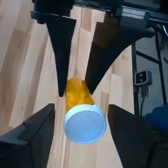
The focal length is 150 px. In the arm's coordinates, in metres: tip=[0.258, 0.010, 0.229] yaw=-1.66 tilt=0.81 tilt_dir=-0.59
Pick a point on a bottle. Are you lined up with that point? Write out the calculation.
Bottle: at (81, 114)
Going straight down, the gripper lands at: (84, 111)
Error right in the image ≈ -0.008 m
Error up in the image ≈ -0.004 m
Image right, in the arm's axes = (cos(yaw), sin(yaw)) = (cos(-1.66), sin(-1.66)) = (-0.089, -0.996)
Image up, in the arm's axes = (-sin(yaw), cos(yaw)) = (0.996, -0.089)
Move = error right × image right + error up × image up = -0.008 × (-0.089, -0.996) + (-0.004) × (0.996, -0.089) = (-0.003, 0.008) m
New position = tip + move = (0.258, 0.010) + (-0.003, 0.008) = (0.255, 0.018) m
Distance to move = √((-0.003)² + 0.008²) = 0.009 m
Lined up (within 0.02 m)? 0.009 < 0.02, so yes
